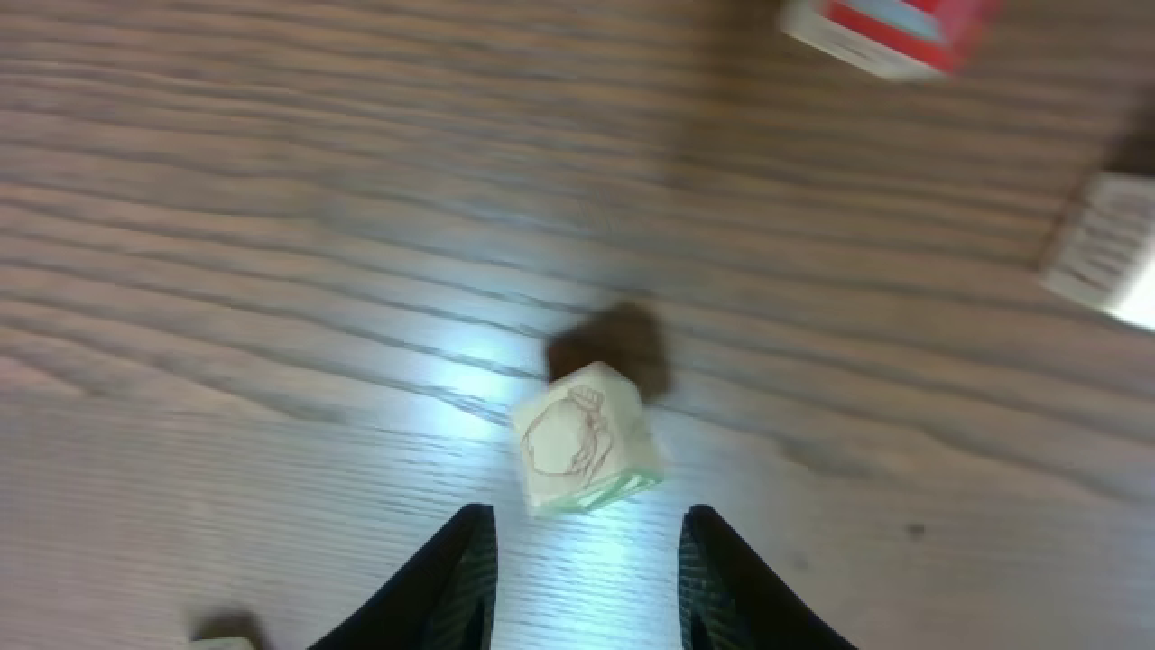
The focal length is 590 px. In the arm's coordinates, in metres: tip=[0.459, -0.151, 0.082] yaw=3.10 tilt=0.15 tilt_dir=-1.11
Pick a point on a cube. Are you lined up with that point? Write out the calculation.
Cube: pixel (591, 461)
Going straight down, the gripper lands at: (600, 342)
Gap right in the image ≈ 0.000 m
Gap up in the image ≈ -0.019 m
Image right, in the arm's axes = (cos(yaw), sin(yaw)) = (cos(3.10), sin(3.10)) = (-0.999, 0.042)
Image up, in the arm's axes = (-sin(yaw), cos(yaw)) = (-0.042, -0.999)
Move = gap right × image right + gap up × image up = 0.000 × (-0.999, 0.042) + (-0.019) × (-0.042, -0.999) = (0.001, 0.019) m
Target = tip + move = (0.459, -0.151) + (0.001, 0.019) = (0.460, -0.132) m
Distance to move = √(0.001² + 0.019²) = 0.019 m
Lined up (within 0.02 m)? 0.019 < 0.02, so yes
